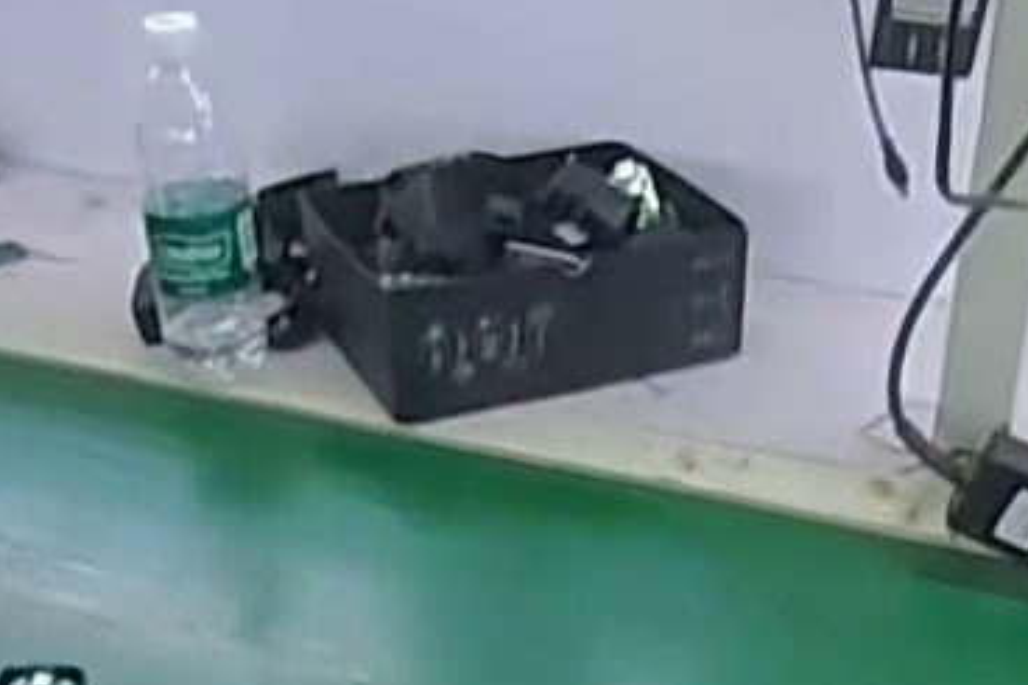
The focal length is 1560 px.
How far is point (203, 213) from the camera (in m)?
0.92
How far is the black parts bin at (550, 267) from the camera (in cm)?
101.1
